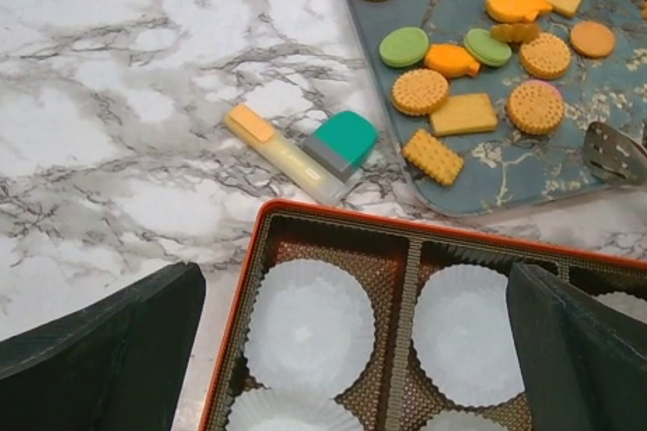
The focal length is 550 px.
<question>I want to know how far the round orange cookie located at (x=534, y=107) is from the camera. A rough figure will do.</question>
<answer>about 47 centimetres</answer>
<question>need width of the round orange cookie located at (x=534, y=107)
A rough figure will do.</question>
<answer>about 5 centimetres</answer>
